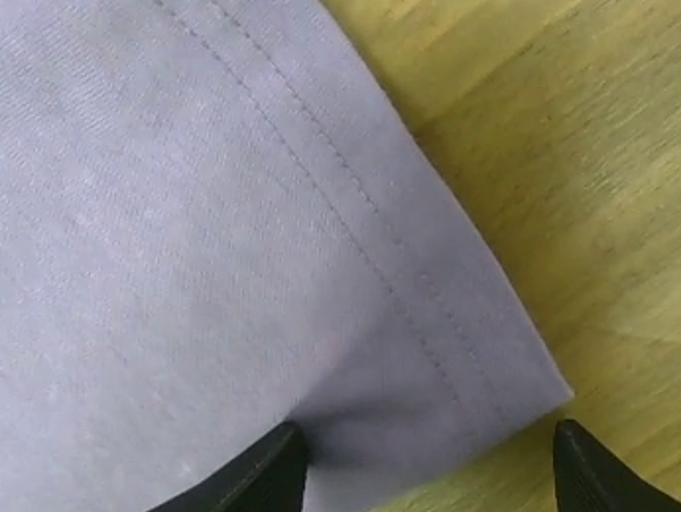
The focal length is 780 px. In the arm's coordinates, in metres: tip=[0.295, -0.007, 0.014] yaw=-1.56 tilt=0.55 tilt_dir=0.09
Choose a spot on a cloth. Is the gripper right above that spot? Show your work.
Cloth: pixel (138, 227)
Spot straight below the gripper: (425, 435)
Error right in the picture: about -0.051 m
Error up in the picture: about 0.043 m
Picture right, in the arm's axes = (cos(yaw), sin(yaw)) = (cos(-1.56), sin(-1.56)) = (0.011, -1.000)
Picture up, in the arm's axes = (-sin(yaw), cos(yaw)) = (1.000, 0.011)
Move = error right * picture right + error up * picture up = -0.051 * (0.011, -1.000) + 0.043 * (1.000, 0.011) = (0.042, 0.051) m
Target = tip + move = (0.295, -0.007) + (0.042, 0.051) = (0.337, 0.044) m
Length of the move = sqrt(0.042^2 + 0.051^2) = 0.066 m
Lined up (within 0.02 m)? 0.066 >= 0.02, so no
